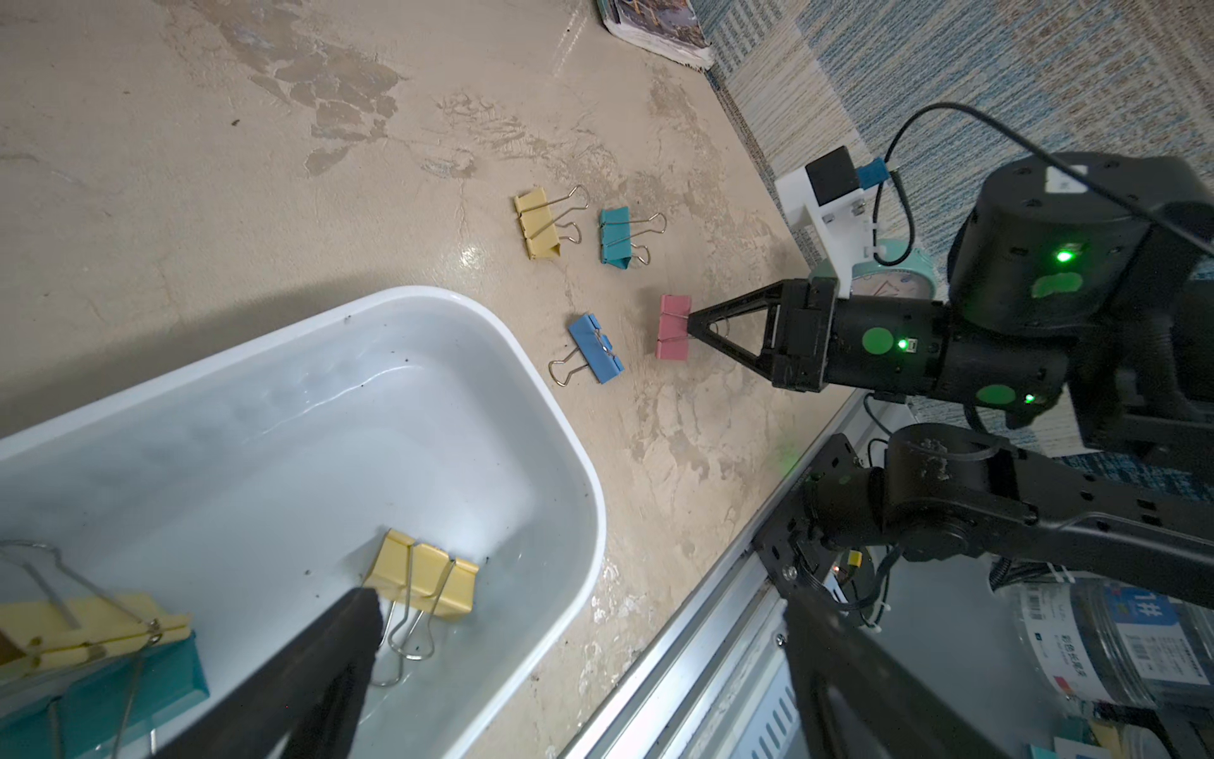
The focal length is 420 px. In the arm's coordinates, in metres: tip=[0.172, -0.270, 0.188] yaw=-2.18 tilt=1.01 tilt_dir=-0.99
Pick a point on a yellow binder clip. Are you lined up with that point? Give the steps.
Yellow binder clip: pixel (427, 578)
Where the gripper would land if lowered straight down: (436, 591)
Error right in the image ~ -0.004 m
Error up in the image ~ 0.006 m
Image right, in the arm's axes = (cos(yaw), sin(yaw)) = (cos(-2.18), sin(-2.18)) = (-0.572, -0.820)
Image up, in the arm's axes = (-sin(yaw), cos(yaw)) = (0.820, -0.572)
Move = error right * image right + error up * image up = -0.004 * (-0.572, -0.820) + 0.006 * (0.820, -0.572) = (0.007, 0.000) m
Target = tip + move = (0.172, -0.270) + (0.007, 0.000) = (0.179, -0.270) m
Length of the move = sqrt(0.007**2 + 0.000**2) = 0.007 m
Lined up (within 0.02 m)? 0.007 < 0.02, so yes
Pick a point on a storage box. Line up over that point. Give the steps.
Storage box: pixel (296, 427)
Where the gripper would land if lowered straight down: (436, 591)
Error right in the image ~ -0.075 m
Error up in the image ~ 0.069 m
Image right, in the arm's axes = (cos(yaw), sin(yaw)) = (cos(-2.18), sin(-2.18)) = (-0.572, -0.820)
Image up, in the arm's axes = (-sin(yaw), cos(yaw)) = (0.820, -0.572)
Move = error right * image right + error up * image up = -0.075 * (-0.572, -0.820) + 0.069 * (0.820, -0.572) = (0.099, 0.022) m
Target = tip + move = (0.172, -0.270) + (0.099, 0.022) = (0.271, -0.248) m
Length of the move = sqrt(0.099**2 + 0.022**2) = 0.101 m
Lined up before the move (within 0.02 m)? 0.101 >= 0.02, so no
